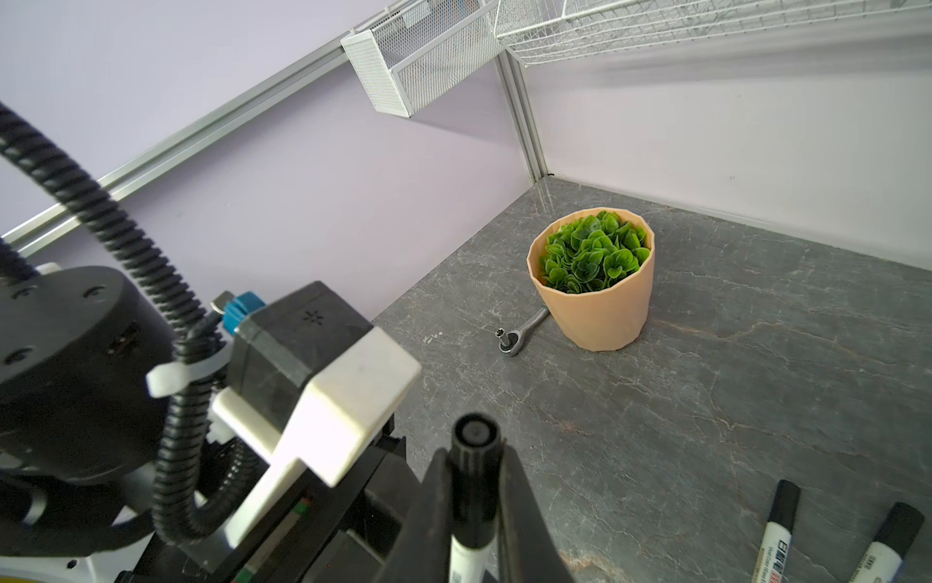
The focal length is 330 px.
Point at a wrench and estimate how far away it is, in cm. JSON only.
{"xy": [509, 341], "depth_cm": 46.3}
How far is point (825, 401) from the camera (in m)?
0.294
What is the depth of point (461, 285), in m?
0.616
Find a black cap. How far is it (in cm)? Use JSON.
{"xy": [788, 490], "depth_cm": 26.0}
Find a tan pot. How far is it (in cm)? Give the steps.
Pixel: (600, 318)
Edge pixels: (529, 271), (651, 285)
Size in the image = √((651 − 529)² + (285 − 271)²) = 123 px
Actual size ≈ 13.2 cm
Depth = focal length × actual size / size in the image = 330 × 13.2 / 123 = 35.4 cm
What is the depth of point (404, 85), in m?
0.433
